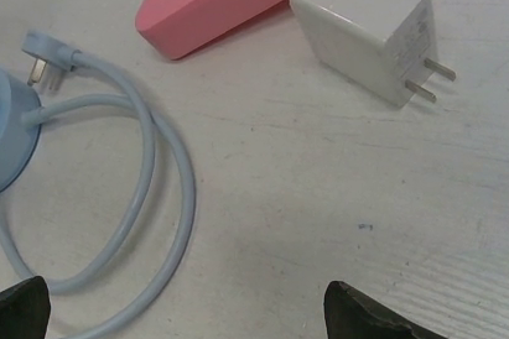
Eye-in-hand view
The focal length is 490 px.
1. If I nudge the gripper to the left, will it move away from the small white plug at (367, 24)? Answer yes or no.
Yes.
2. In the direction the gripper is pointing, would moving 2 in leave the fingertips short of the small white plug? Answer yes or no.
Yes.
